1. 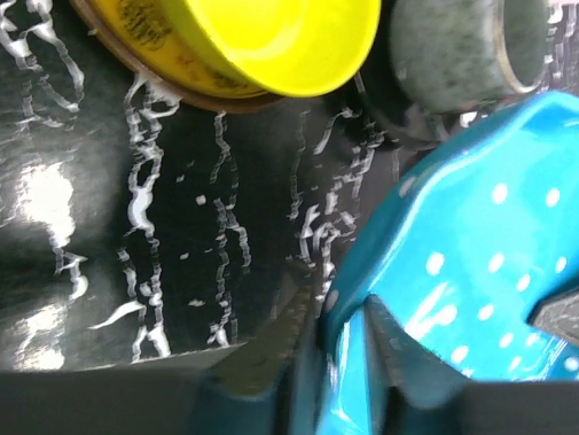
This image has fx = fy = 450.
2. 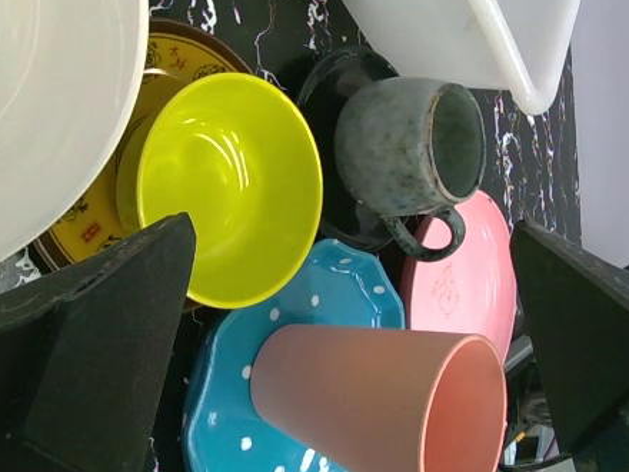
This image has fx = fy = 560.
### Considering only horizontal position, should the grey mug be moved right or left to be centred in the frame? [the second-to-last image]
left

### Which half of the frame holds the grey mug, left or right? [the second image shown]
right

